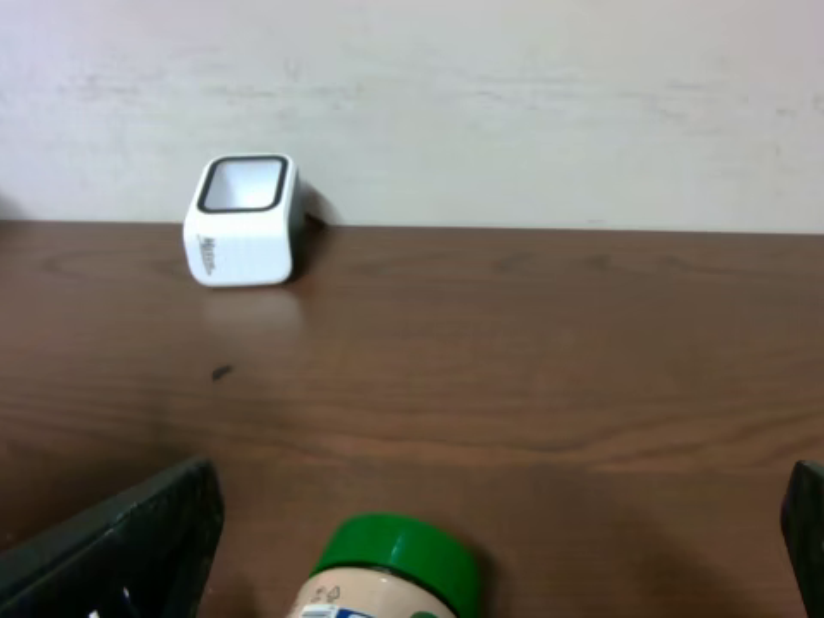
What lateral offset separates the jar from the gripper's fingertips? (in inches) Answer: 1.4 in to the left.
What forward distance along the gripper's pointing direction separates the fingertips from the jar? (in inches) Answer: 2.6 in.
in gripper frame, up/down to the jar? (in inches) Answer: 3.7 in down.
